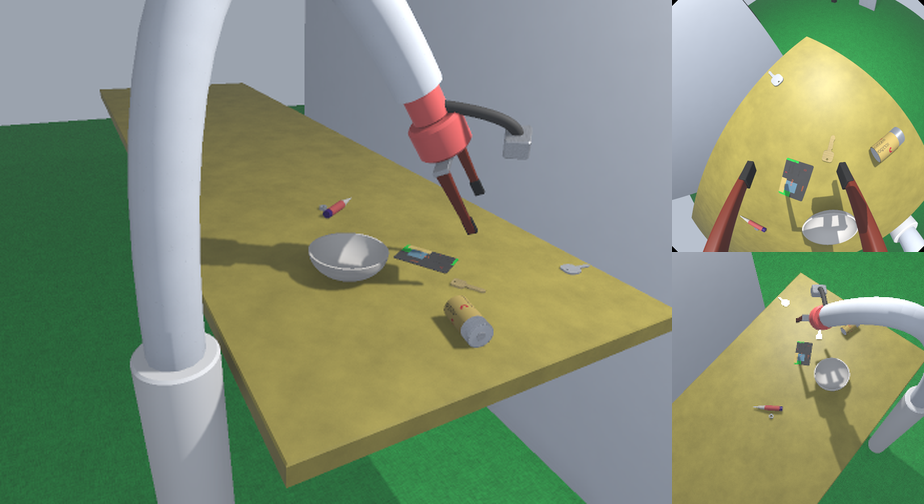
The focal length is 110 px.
[request] Tell me if the battery at (887, 144) is farther away than the key at (828, 152). Return a boolean.
[reply] false
[request] Distance of the bowl at (830, 227) from the lens?
[reply] around 160 mm
[request] Straight-line distance, pixel (691, 144) to the card at (795, 179)?
[reply] around 727 mm
[request] Tell me how far into the scene pixel (687, 131) sits, measured from the camera.
[reply] around 380 mm
[request] Could you figure out which of the marker at (754, 224) and pixel (718, 207) is farther away?
[reply] pixel (718, 207)
